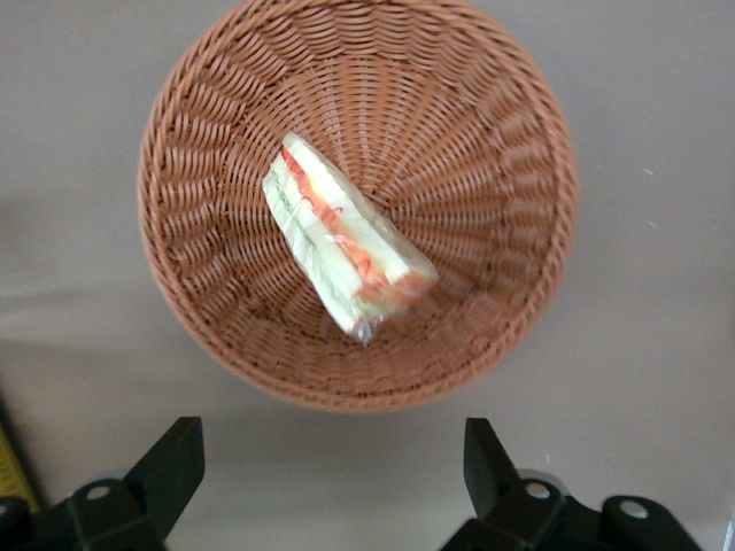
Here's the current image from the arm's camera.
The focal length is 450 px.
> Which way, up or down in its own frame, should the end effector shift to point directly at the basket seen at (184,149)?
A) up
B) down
A
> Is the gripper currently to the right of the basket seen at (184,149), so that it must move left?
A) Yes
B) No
A
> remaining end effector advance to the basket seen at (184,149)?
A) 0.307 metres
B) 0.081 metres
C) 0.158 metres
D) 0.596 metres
C
